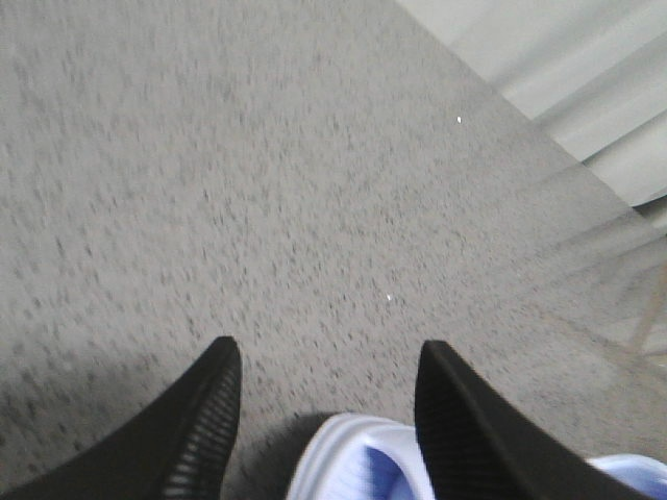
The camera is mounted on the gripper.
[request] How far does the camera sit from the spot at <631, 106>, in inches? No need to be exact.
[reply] 24
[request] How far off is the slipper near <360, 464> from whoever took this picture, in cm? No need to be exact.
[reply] 18
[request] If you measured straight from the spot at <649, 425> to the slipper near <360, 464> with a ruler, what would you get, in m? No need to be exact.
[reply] 0.40
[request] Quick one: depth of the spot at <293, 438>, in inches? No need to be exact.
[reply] 8
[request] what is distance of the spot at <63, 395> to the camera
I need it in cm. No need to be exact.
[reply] 15
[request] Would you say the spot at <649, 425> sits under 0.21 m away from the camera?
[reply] no
